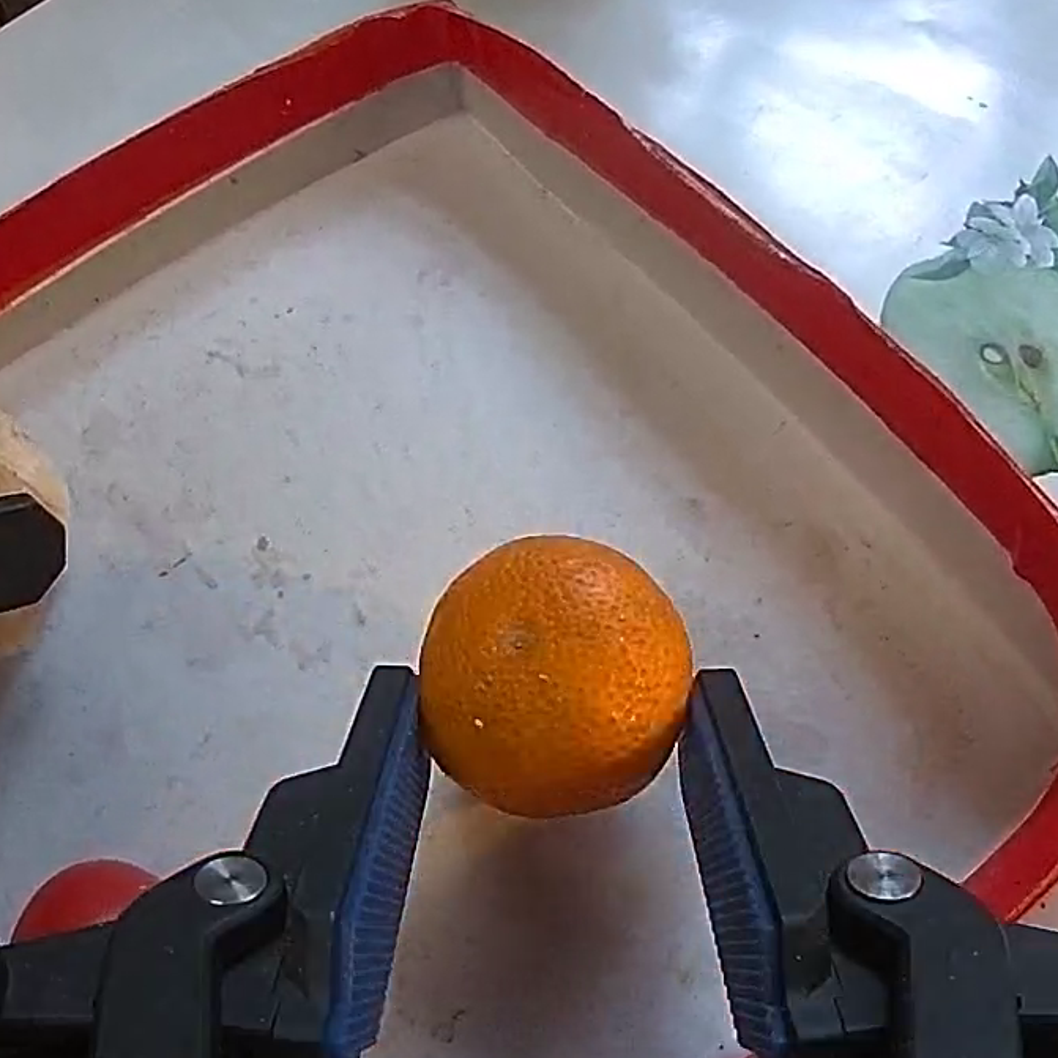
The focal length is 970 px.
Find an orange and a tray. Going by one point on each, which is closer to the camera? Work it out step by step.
Orange: at (558, 674), depth ≈ 10.7 cm
Tray: at (839, 324), depth ≈ 14.5 cm
Comparison: 10.7 < 14.5
Closer to the camera: orange
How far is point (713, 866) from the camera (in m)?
0.096
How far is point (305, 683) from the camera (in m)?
0.149
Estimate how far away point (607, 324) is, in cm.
18.3
